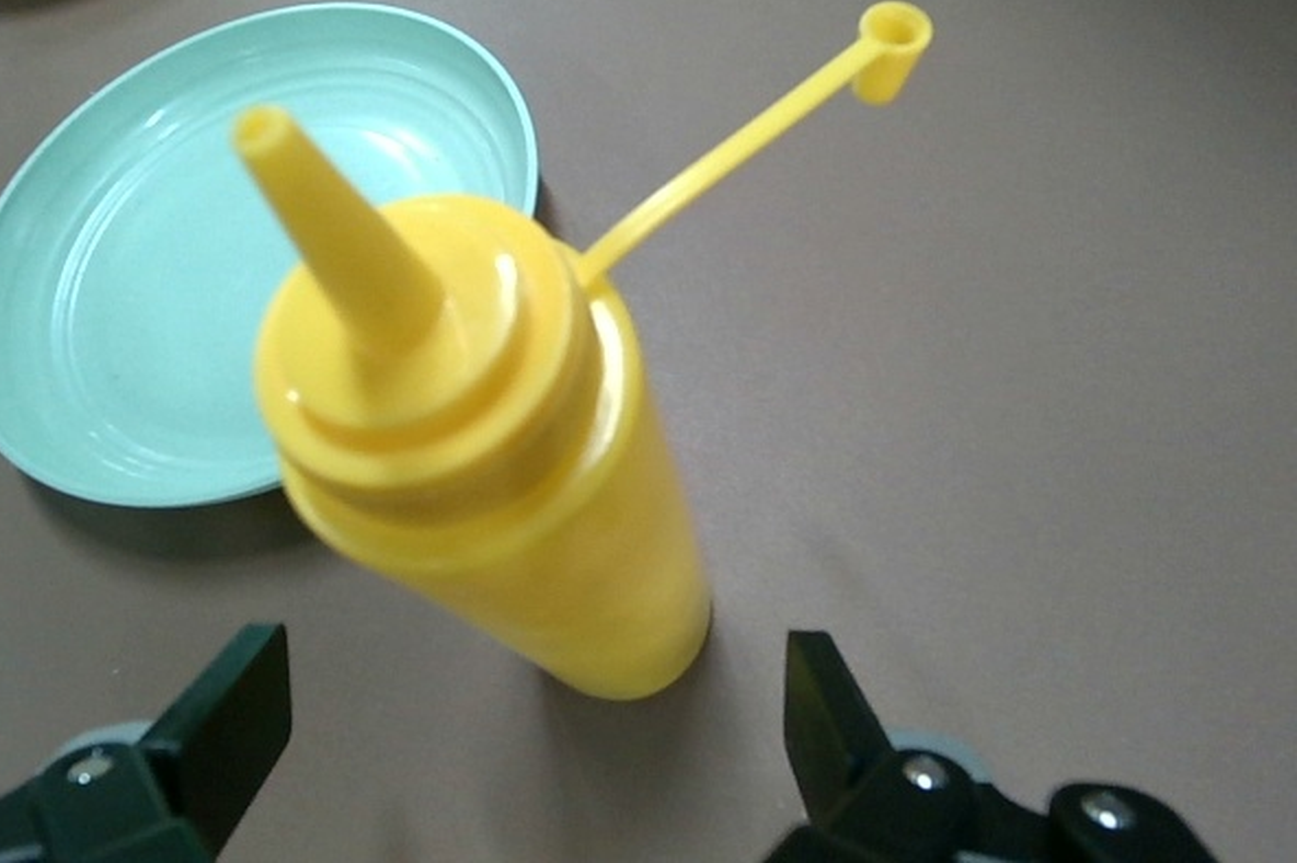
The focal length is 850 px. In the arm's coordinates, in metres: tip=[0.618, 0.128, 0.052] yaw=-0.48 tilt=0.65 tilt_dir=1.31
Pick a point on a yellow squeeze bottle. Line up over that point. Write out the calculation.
Yellow squeeze bottle: pixel (452, 390)
Where the gripper would land: (545, 649)
Gap right in the picture: about 0.012 m, ignoring height (the point only appears left of the landing spot because of the viewpoint)
Gap up in the picture: about 0.009 m
Picture right, in the arm's axes = (cos(yaw), sin(yaw)) = (cos(-0.48), sin(-0.48)) = (0.887, -0.462)
Picture up, in the arm's axes = (-sin(yaw), cos(yaw)) = (0.462, 0.887)
Move = gap right * picture right + gap up * picture up = 0.012 * (0.887, -0.462) + 0.009 * (0.462, 0.887) = (0.015, 0.002) m
New position = tip + move = (0.618, 0.128) + (0.015, 0.002) = (0.633, 0.130) m
Length of the move = sqrt(0.015^2 + 0.002^2) = 0.015 m
Lined up already (within 0.02 m)? 0.015 < 0.02, so yes
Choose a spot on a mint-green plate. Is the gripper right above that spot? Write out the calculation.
Mint-green plate: pixel (130, 259)
Where the gripper would land: (545, 649)
Gap right in the picture: about -0.166 m
Gap up in the picture: about 0.149 m
Picture right, in the arm's axes = (cos(yaw), sin(yaw)) = (cos(-0.48), sin(-0.48)) = (0.887, -0.462)
Picture up, in the arm's axes = (-sin(yaw), cos(yaw)) = (0.462, 0.887)
Move = gap right * picture right + gap up * picture up = -0.166 * (0.887, -0.462) + 0.149 * (0.462, 0.887) = (-0.078, 0.209) m
New position = tip + move = (0.618, 0.128) + (-0.078, 0.209) = (0.540, 0.337) m
Length of the move = sqrt((-0.078)^2 + 0.209^2) = 0.223 m
Lined up (within 0.02 m)? 0.223 >= 0.02, so no
